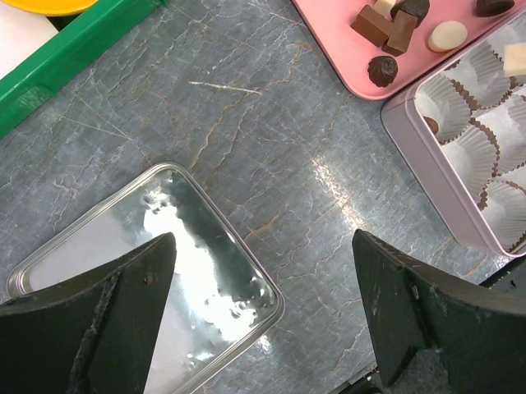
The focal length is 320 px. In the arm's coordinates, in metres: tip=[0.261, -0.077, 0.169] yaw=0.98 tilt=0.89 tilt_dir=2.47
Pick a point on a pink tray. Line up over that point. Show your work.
Pink tray: at (349, 52)
Spot straight below the gripper: (249, 218)
Gap right in the image ≈ 0.098 m
Gap up in the image ≈ 0.161 m
Image right, in the arm's axes = (cos(yaw), sin(yaw)) = (cos(0.98), sin(0.98)) = (0.557, 0.830)
Image up, in the arm's axes = (-sin(yaw), cos(yaw)) = (-0.830, 0.557)
Move = gap right · image right + gap up · image up = 0.098 · (0.557, 0.830) + 0.161 · (-0.830, 0.557) = (-0.079, 0.171) m
New position = tip + move = (0.261, -0.077) + (-0.079, 0.171) = (0.182, 0.094) m
Length of the move = √((-0.079)² + 0.171²) = 0.188 m
Already lined up (within 0.02 m)? 0.188 ≥ 0.02, so no
